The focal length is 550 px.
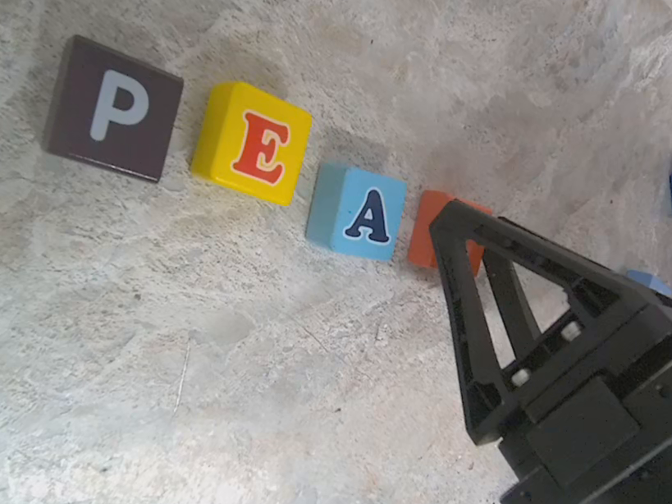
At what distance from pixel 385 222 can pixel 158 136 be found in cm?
8.5

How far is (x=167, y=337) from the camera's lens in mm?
180

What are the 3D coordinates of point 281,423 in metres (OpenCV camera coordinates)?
(-0.021, 0.062, 0.213)

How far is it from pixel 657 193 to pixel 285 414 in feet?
0.88

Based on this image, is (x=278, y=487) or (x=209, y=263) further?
(x=278, y=487)

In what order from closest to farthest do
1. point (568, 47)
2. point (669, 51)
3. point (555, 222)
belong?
point (568, 47) → point (555, 222) → point (669, 51)

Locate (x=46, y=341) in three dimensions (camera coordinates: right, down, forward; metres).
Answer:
(-0.083, 0.024, 0.160)

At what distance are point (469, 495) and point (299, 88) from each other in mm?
214

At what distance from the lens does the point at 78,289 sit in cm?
16.2

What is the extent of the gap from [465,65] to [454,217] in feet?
0.21

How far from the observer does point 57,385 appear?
16.4 centimetres

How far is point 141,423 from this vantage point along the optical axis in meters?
0.18

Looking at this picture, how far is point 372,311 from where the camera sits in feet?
0.75

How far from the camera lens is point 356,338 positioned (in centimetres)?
22.6

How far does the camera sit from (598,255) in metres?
0.31

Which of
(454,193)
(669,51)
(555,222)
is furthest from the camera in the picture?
(669,51)

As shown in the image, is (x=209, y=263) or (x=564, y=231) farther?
(x=564, y=231)

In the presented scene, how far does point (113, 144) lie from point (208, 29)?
0.154 feet

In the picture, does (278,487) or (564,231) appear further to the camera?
(564,231)

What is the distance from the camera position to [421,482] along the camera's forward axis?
264 millimetres

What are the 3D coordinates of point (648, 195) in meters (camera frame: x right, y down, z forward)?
(0.190, -0.032, 0.333)

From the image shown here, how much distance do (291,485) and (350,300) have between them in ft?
0.24

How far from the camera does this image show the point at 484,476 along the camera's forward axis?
0.29 metres
